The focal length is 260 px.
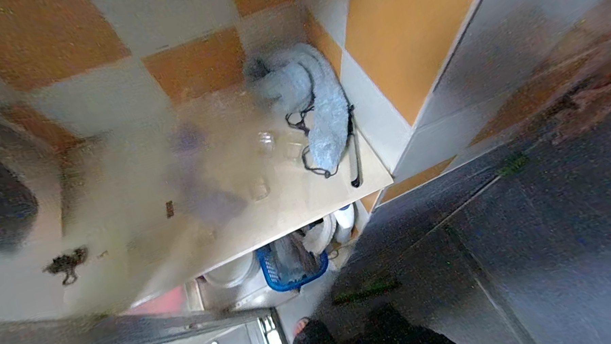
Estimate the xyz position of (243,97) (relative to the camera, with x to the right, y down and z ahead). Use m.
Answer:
(-0.100, -0.121, 0.417)

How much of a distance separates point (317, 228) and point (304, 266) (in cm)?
11.2

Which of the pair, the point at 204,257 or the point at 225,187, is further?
the point at 225,187

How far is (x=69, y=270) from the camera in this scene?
325 millimetres

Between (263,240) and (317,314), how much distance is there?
3.590ft

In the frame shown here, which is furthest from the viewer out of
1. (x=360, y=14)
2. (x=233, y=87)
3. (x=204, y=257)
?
(x=233, y=87)

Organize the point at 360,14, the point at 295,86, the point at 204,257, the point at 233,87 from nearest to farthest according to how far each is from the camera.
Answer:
1. the point at 360,14
2. the point at 204,257
3. the point at 295,86
4. the point at 233,87

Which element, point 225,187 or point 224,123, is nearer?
point 225,187

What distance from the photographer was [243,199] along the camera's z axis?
1.186 ft

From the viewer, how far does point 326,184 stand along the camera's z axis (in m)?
0.363

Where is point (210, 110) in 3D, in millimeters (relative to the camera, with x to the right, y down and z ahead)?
(-153, -98, 414)

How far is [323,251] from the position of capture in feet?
1.929

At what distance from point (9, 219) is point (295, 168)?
35.1 cm

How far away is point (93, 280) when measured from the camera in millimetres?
337

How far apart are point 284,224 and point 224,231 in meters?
0.081

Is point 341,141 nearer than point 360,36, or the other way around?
point 360,36

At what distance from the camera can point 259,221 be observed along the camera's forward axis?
1.138 feet

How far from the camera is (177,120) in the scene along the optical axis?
0.409 m

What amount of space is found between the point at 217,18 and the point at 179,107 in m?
0.144

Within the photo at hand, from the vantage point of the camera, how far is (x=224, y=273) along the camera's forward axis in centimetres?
58.2

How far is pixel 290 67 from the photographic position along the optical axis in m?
0.371

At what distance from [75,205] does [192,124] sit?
197 millimetres

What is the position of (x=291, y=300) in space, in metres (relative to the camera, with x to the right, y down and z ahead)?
(-0.067, 0.622, 1.246)
